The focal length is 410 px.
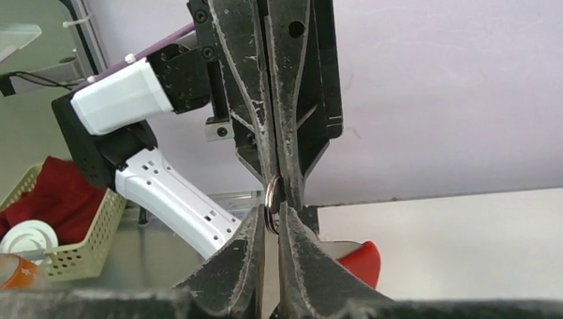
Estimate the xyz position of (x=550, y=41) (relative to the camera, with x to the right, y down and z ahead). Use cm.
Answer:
(42.9, -18.7, 65.1)

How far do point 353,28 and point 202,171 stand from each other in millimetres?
384

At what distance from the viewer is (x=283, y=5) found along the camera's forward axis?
182mm

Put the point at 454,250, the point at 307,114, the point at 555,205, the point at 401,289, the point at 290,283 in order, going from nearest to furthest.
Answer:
the point at 290,283
the point at 307,114
the point at 401,289
the point at 454,250
the point at 555,205

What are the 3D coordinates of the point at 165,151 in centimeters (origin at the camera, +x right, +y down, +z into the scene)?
(-22.3, -1.5, 77.2)

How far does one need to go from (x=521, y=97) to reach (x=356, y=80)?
28.8 cm

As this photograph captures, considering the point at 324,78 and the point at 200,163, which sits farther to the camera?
the point at 200,163

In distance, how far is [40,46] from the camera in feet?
2.149

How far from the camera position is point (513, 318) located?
0.032 metres

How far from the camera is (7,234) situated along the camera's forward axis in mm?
679

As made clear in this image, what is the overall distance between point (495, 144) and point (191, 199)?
57.4cm

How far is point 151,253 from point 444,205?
52.7 cm

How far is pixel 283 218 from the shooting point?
128mm

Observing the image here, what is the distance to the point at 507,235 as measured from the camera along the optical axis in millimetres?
646

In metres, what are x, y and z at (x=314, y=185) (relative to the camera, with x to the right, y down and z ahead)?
(0.065, 0.052, 0.808)

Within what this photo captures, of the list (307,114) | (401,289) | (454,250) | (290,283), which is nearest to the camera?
(290,283)

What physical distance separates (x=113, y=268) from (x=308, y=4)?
62.8 cm

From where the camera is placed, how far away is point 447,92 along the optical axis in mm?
699

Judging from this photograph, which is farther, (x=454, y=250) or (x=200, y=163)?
(x=200, y=163)

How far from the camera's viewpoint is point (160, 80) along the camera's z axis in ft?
1.159

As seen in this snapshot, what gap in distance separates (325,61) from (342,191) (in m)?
0.617

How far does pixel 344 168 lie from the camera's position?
0.785m
